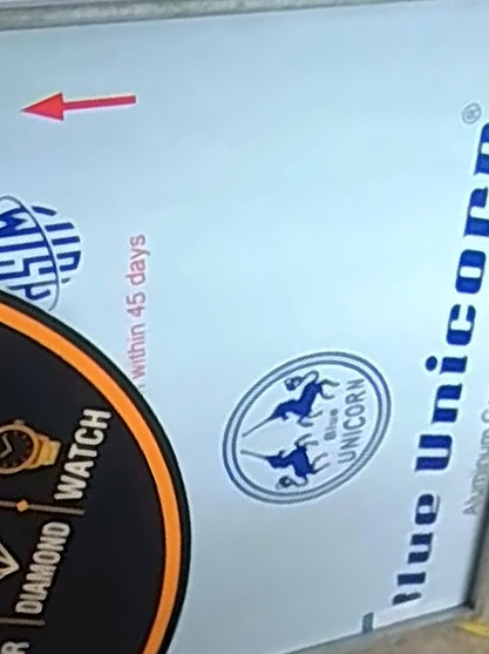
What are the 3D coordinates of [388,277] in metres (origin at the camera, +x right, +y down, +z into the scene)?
(0.183, -0.068, 1.131)

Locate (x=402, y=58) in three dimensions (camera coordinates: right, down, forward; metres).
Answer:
(0.180, -0.306, 0.959)

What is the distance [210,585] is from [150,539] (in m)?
0.222

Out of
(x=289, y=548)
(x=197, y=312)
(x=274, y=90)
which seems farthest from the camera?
(x=289, y=548)

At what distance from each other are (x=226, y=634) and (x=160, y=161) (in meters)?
0.788

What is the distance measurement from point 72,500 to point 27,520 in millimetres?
56

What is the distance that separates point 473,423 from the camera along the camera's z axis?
1.343 m

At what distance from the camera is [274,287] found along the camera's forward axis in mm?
1075

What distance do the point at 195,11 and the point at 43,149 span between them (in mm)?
211

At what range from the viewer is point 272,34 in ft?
2.849

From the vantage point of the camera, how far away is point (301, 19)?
86.9cm

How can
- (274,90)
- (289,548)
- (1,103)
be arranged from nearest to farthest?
(1,103) → (274,90) → (289,548)

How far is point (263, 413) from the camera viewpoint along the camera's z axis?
46.22 inches

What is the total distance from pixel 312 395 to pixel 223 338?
0.554 feet

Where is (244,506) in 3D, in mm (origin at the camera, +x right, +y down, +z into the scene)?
(-5, 246, 1254)

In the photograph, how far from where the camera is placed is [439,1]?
0.923 meters

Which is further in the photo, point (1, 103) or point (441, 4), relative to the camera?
point (441, 4)

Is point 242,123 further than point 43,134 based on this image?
Yes

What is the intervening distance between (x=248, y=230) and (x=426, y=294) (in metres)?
0.286

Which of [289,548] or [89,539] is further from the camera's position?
[289,548]

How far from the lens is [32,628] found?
1.076m

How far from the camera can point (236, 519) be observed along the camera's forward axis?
1.262 meters

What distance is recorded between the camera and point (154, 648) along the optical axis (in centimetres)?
116.7
